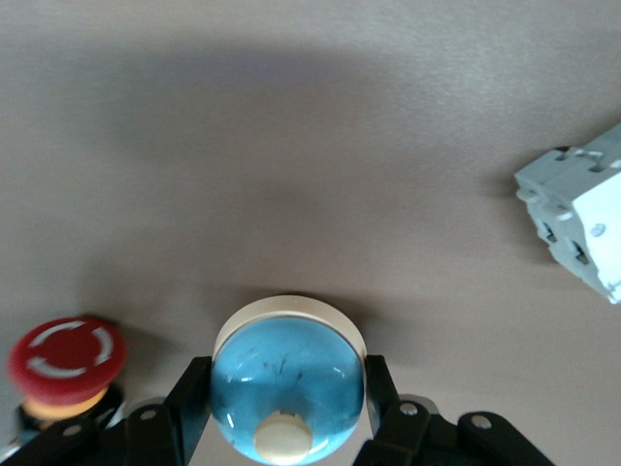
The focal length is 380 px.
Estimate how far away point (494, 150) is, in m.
0.13
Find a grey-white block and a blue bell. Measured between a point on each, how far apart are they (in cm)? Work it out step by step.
Grey-white block: at (582, 219), depth ~ 10.5 cm
Blue bell: at (288, 353), depth ~ 12.7 cm
Offset across the image ~ 9.6 cm
Depth offset = 12.7 - 10.5 = 2.2 cm
Straight-line distance = sqrt(offset across the image**2 + depth offset**2) = sqrt(9.6**2 + 2.2**2) = 9.8 cm
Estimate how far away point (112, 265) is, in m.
0.15
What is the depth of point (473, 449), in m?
0.10
